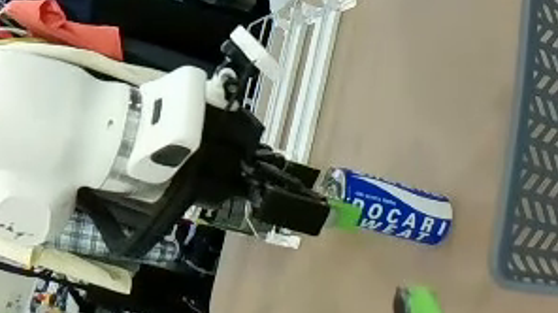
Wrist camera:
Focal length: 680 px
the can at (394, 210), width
4.8 cm.
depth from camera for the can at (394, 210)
60.2 cm.
